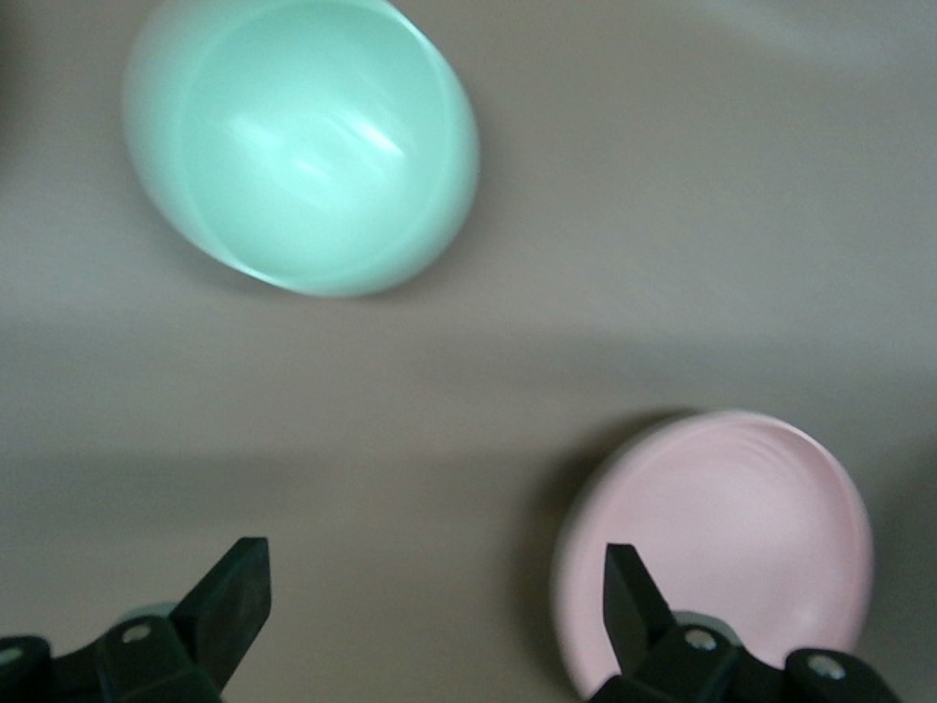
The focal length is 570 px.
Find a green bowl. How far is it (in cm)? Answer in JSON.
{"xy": [300, 132], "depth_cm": 28.3}
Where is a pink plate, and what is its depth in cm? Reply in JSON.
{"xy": [743, 516], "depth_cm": 33.3}
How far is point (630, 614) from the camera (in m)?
0.124
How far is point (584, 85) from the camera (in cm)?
31.9
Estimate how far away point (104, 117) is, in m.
0.279
